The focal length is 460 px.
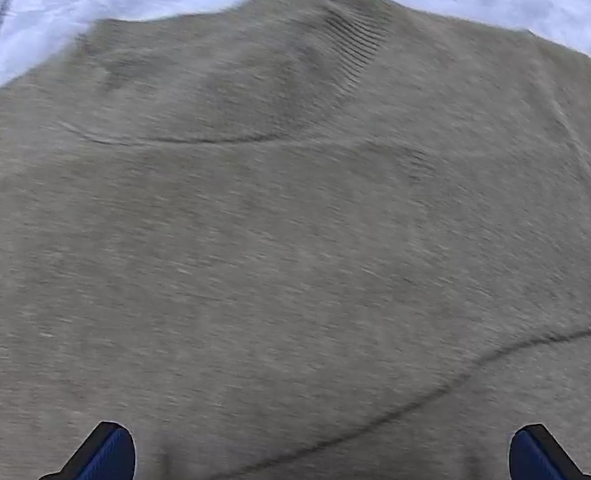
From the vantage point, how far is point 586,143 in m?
0.192

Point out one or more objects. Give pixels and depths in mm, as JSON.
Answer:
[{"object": "taupe knit sweater", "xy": [258, 272], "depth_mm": 171}]

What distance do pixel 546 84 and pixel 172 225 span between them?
195 millimetres

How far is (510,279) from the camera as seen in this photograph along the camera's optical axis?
16.8 cm

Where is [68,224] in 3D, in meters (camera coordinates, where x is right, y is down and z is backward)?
(-0.096, -0.009, -0.177)

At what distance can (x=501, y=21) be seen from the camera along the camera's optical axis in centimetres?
22.2

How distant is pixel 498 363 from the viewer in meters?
0.155

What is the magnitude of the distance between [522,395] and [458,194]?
8.5 cm

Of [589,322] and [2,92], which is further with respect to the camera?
[2,92]

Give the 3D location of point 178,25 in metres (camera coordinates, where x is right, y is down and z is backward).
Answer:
(-0.061, -0.113, -0.216)

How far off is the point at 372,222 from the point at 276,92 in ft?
0.243

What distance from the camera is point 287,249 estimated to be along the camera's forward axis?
0.174 m

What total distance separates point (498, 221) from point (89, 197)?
172 mm

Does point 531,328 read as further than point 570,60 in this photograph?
No

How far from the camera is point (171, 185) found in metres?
0.184

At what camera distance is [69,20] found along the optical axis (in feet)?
0.743

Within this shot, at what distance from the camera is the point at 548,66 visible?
0.207 metres
